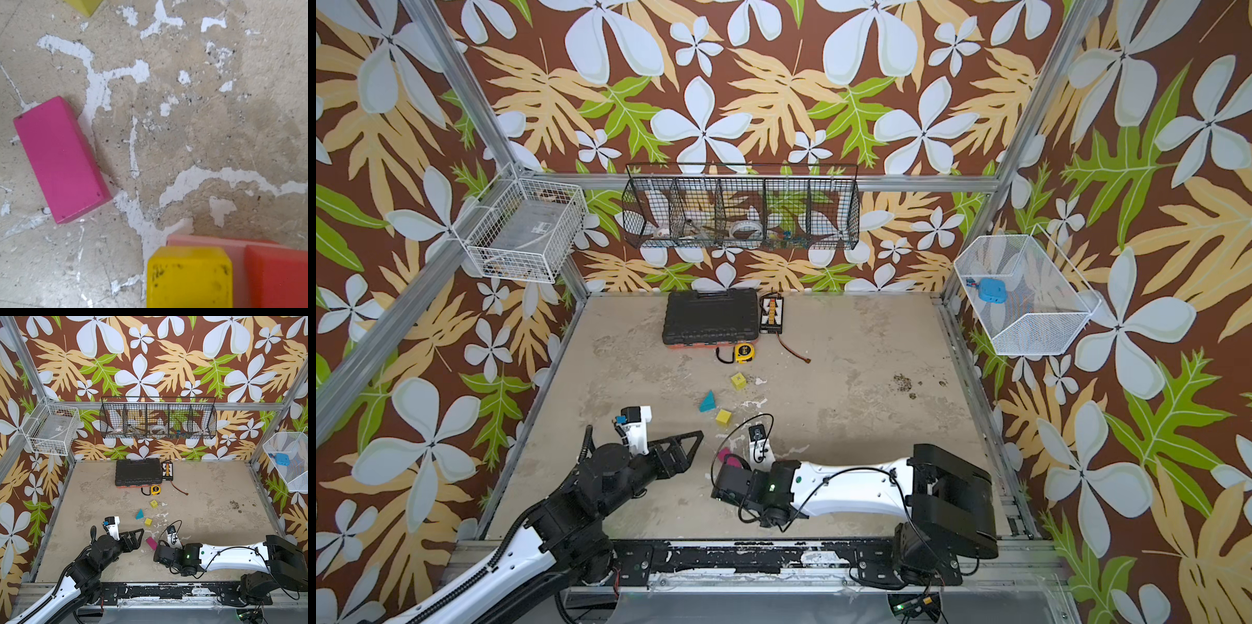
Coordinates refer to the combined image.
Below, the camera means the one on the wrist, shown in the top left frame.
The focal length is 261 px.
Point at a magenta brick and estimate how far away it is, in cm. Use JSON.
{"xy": [61, 158], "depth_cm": 14.0}
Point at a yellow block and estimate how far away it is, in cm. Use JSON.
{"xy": [188, 290], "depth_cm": 8.6}
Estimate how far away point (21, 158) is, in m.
0.155
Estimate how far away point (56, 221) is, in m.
0.137
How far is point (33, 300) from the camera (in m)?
0.148
